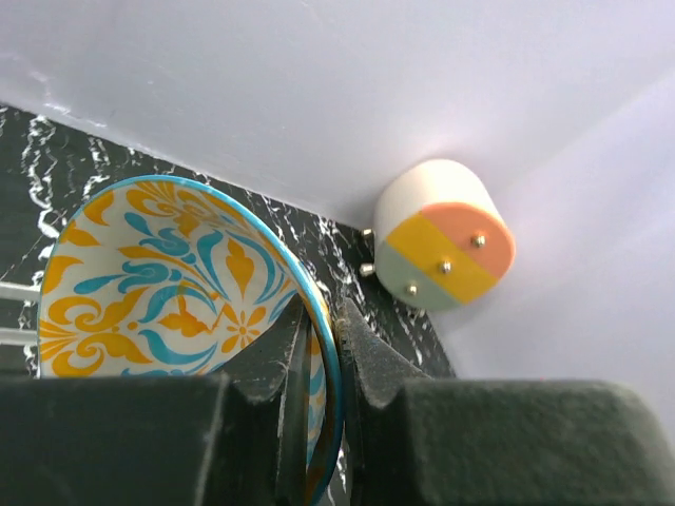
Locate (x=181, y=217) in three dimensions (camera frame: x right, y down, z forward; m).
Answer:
(-0.055, -0.014, 0.155)

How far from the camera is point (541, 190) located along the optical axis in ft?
2.803

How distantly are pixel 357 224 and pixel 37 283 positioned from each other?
616 millimetres

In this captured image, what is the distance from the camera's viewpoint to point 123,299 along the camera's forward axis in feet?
0.554

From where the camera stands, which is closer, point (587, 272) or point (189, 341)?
point (189, 341)

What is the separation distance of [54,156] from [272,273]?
0.435m

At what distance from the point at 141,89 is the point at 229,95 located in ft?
0.360

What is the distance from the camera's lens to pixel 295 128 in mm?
640

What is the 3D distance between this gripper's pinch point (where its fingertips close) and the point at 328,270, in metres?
0.572

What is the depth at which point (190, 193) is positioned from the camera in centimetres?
13.9

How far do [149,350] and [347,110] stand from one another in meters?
0.552

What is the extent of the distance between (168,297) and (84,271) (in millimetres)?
33

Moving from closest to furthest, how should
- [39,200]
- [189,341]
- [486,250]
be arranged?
[189,341] < [39,200] < [486,250]

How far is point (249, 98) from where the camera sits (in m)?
0.575

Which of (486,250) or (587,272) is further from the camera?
(587,272)

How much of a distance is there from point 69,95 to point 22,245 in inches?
8.57

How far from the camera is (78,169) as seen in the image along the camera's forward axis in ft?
1.560

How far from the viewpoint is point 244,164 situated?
66.1cm

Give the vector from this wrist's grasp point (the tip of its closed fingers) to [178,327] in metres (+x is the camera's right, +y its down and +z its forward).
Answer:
(-0.064, 0.012, 0.029)

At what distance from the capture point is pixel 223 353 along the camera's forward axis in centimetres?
17.6

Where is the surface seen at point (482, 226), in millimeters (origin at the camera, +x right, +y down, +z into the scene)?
(253, -49, 685)

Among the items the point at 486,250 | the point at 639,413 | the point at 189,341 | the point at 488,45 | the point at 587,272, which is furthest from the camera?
the point at 587,272

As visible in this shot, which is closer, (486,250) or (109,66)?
(109,66)

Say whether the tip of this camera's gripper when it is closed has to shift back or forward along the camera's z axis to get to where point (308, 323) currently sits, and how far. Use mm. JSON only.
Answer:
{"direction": "back", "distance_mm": 24}

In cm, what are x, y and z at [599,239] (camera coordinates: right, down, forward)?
(50.2, -3.0, 76.1)

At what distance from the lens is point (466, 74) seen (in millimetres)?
656

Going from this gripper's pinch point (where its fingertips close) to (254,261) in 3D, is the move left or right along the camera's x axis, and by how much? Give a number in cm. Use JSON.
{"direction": "left", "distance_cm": 2.8}
